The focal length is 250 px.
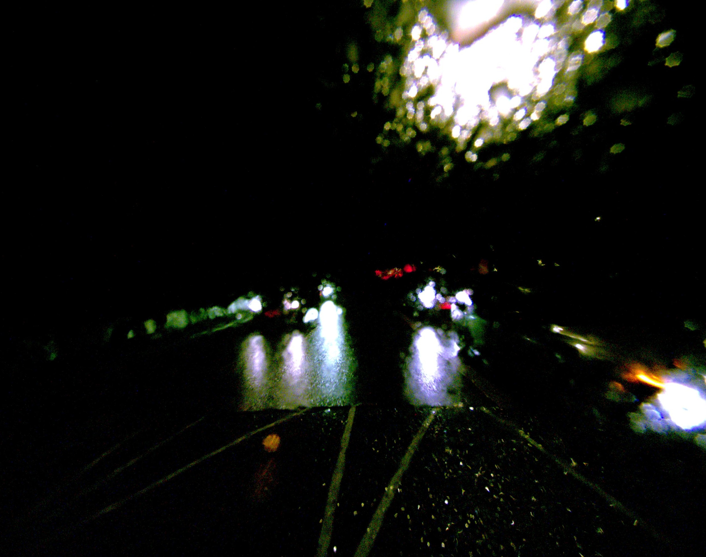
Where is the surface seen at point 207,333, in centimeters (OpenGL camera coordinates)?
(-468, -167, -788)

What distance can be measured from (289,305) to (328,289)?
37.3ft

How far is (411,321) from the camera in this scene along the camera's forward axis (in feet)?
30.6

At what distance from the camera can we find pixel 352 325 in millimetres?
9251

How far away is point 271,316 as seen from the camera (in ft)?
27.1

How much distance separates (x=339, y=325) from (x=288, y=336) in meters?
2.09

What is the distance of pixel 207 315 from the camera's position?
9.47 metres

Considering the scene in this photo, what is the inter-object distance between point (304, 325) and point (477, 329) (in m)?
6.30

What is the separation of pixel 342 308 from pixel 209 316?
274 inches

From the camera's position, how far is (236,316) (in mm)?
10923

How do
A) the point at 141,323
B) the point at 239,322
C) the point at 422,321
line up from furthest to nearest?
the point at 239,322, the point at 422,321, the point at 141,323

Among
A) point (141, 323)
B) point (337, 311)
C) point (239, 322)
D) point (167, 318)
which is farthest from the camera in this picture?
point (337, 311)

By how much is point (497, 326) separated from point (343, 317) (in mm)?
7733

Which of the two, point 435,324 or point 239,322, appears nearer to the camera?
point 435,324

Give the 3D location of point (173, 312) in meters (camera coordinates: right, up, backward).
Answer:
(-5.70, -0.99, -7.79)

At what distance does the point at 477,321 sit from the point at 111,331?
815 centimetres

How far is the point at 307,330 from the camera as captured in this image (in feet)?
27.8

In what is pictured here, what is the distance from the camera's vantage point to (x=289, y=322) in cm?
837

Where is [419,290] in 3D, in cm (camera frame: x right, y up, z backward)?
(255, -38, -976)

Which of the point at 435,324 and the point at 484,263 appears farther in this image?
the point at 484,263

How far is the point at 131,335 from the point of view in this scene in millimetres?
6320

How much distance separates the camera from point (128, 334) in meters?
6.23

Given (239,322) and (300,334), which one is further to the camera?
(239,322)
